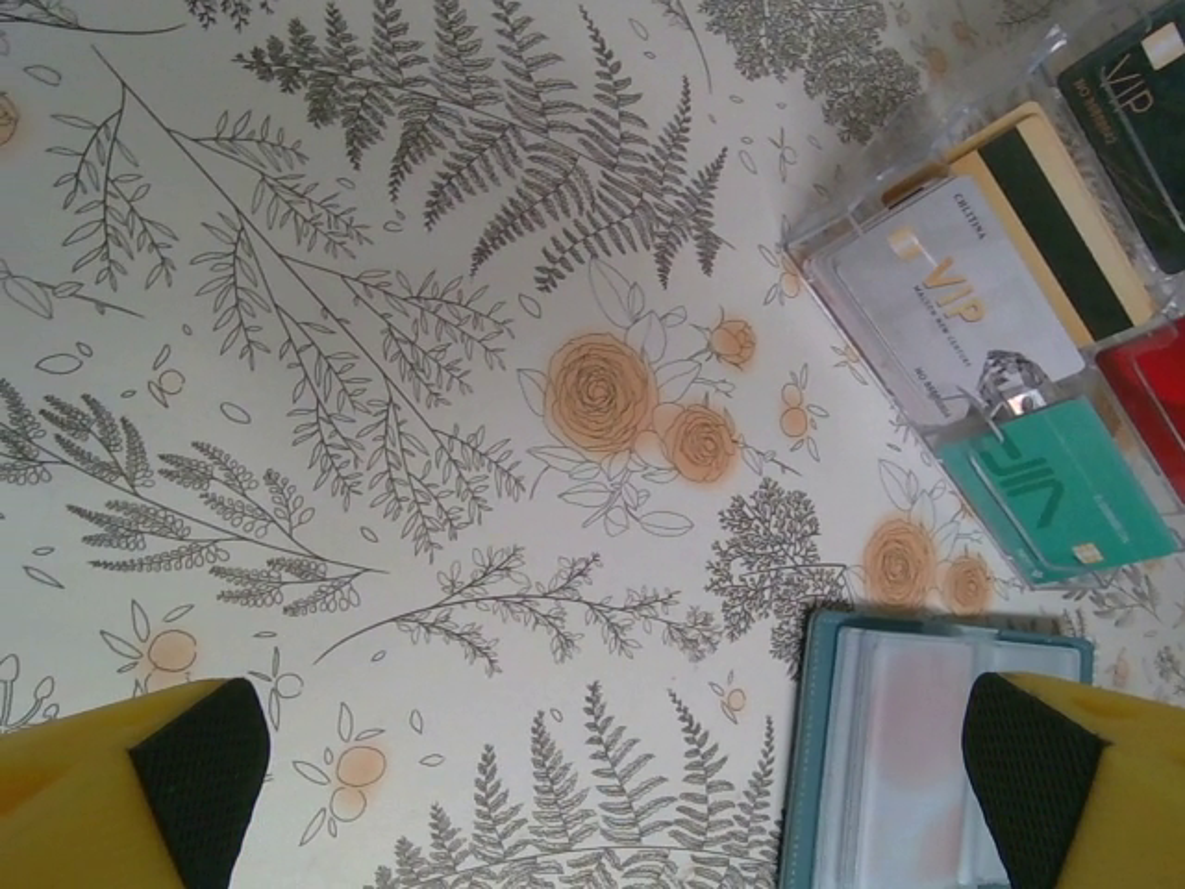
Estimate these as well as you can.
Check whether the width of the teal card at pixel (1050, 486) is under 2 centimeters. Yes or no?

no

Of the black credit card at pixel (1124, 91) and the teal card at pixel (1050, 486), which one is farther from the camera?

the teal card

